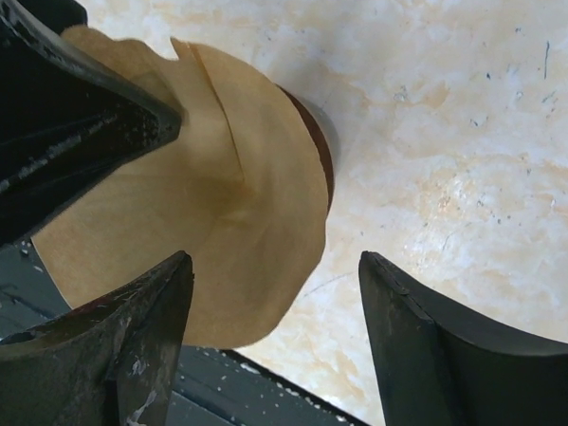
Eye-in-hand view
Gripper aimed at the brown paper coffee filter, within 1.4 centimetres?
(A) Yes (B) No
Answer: (B) No
